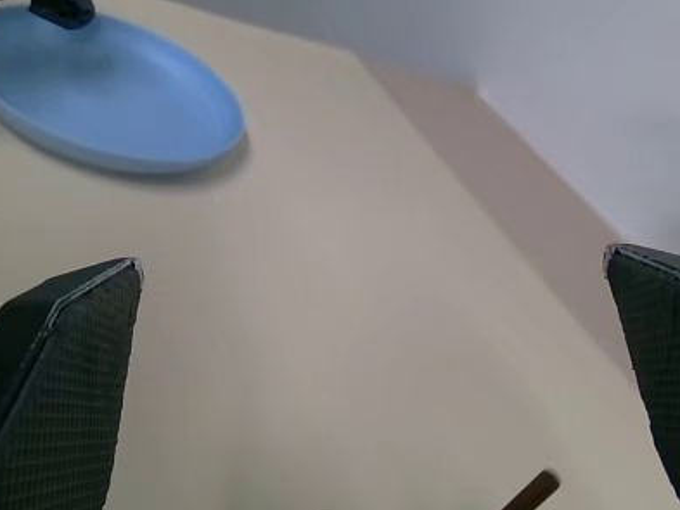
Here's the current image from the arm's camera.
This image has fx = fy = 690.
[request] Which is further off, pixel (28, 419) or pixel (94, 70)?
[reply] pixel (94, 70)
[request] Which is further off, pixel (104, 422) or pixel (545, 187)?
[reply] pixel (545, 187)
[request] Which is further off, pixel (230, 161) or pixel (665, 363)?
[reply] pixel (230, 161)
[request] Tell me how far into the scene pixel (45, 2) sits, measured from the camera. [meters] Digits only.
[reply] 0.429
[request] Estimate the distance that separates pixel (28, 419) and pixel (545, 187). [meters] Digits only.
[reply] 0.723
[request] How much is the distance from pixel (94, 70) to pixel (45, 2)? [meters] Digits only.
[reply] 0.060
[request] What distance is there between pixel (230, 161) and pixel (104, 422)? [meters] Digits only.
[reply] 0.418
